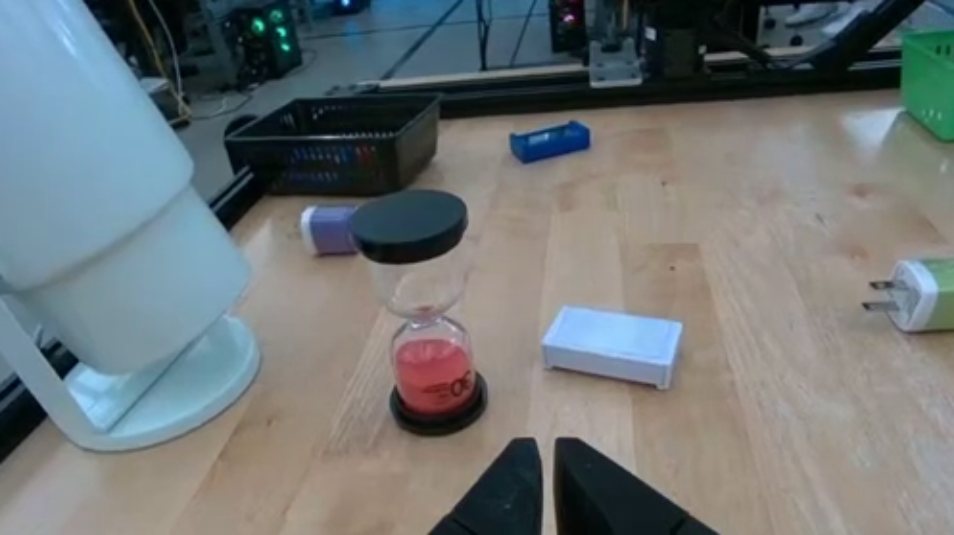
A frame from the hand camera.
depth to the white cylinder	0.217m
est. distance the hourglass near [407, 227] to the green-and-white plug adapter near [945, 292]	0.241m
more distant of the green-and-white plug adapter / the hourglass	the green-and-white plug adapter
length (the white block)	0.061m
